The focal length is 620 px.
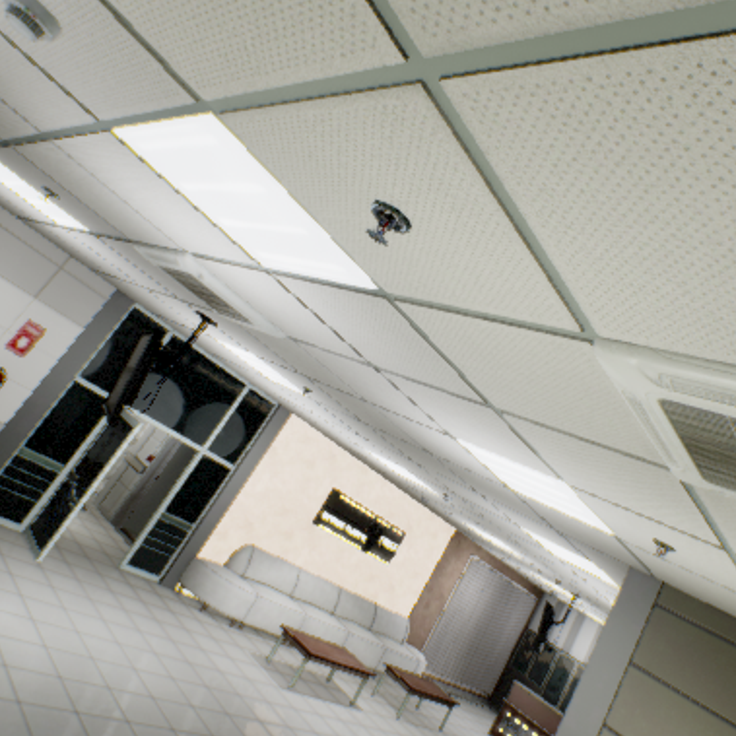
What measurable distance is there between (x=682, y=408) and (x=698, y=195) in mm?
897

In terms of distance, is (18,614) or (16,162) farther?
(18,614)

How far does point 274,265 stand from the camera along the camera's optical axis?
317 centimetres

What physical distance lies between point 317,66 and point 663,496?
250 centimetres

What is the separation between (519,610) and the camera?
17042 mm

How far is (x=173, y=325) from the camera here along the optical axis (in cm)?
896

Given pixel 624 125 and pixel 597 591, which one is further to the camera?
pixel 597 591

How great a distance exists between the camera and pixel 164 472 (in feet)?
41.0

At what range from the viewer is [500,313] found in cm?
209

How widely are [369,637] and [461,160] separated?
1231 centimetres

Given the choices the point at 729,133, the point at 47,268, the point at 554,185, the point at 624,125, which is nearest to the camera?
the point at 729,133

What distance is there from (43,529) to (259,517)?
3.47 m

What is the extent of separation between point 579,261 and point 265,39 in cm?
93

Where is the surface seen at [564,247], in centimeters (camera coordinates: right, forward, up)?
(49, 149, 30)

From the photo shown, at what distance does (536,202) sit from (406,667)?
13.4 meters

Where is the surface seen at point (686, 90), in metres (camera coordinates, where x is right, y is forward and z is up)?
(0.50, 0.90, 0.43)

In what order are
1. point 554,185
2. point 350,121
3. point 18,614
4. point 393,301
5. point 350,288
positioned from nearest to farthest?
point 554,185 → point 350,121 → point 393,301 → point 350,288 → point 18,614

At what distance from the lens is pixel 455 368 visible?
3023 millimetres

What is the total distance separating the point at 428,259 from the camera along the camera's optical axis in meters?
2.03

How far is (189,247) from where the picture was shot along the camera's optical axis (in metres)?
3.94

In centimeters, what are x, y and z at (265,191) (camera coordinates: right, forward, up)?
(-37, 233, 67)

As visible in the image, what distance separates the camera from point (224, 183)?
252cm

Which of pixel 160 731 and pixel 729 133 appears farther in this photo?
pixel 160 731
